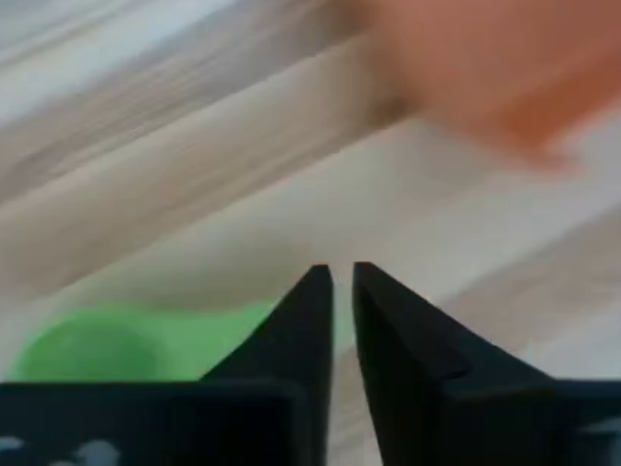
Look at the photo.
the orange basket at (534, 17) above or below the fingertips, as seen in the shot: above
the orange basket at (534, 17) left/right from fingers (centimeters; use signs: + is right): 9.8
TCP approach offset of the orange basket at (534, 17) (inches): 5.5
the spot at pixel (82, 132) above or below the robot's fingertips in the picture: above
